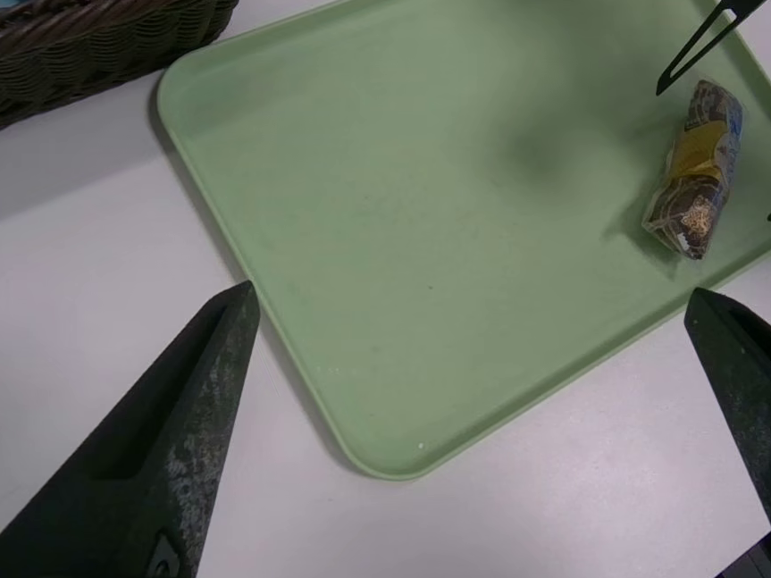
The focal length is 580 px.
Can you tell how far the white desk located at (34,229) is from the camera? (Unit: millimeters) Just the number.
302

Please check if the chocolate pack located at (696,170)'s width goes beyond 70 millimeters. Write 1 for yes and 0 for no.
0

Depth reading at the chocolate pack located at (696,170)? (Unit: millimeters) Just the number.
346

